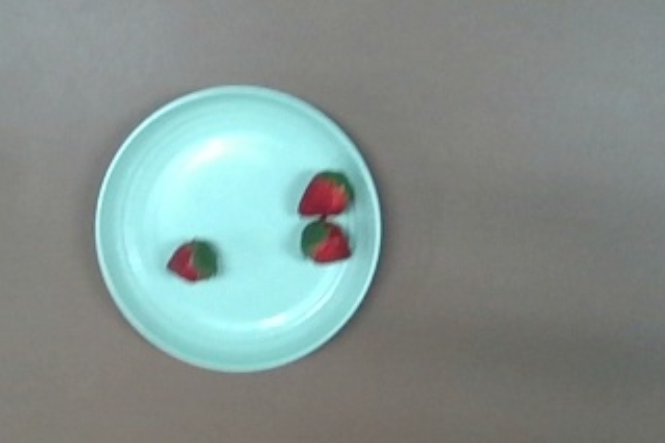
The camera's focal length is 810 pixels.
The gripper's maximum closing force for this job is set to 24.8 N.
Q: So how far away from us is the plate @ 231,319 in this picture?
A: ~0.591m
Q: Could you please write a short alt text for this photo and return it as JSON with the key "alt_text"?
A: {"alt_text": "Three red strawberries with green tops on a pale turquoise plate, seen from above on a plain greyish-brown surface."}
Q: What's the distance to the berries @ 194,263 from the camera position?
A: ~0.556m
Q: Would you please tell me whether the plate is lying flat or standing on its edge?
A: The plate is lying flat on the surface.
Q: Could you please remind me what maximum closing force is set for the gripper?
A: The gripper's maximum closing force is set to 24.8 N.
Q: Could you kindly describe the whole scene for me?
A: The photo looks down on a round, pale turquoise plate resting on a plain greyish-brown surface. Three red strawberries with green tops are on the plate, two close together on the right and one on its own toward the left. The rest of the surface is empty.
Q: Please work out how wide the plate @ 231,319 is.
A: ~0.200m
